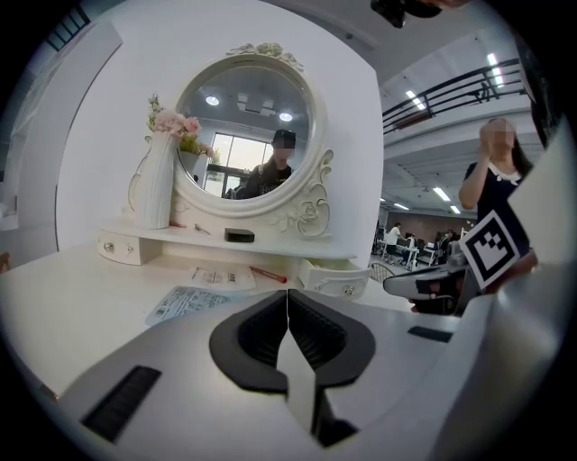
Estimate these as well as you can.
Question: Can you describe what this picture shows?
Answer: A wide-angle view past a black-jawed gripper shows a white dressing table with an ornate oval mirror, a vase of pink flowers and some small items, with a person standing to the right in a large indoor space.

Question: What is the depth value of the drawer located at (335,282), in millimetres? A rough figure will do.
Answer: ~258 millimeters

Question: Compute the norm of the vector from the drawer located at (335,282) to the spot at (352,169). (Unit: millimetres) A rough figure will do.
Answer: ~444 millimeters

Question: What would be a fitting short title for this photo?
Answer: Gripper at a white vanity table

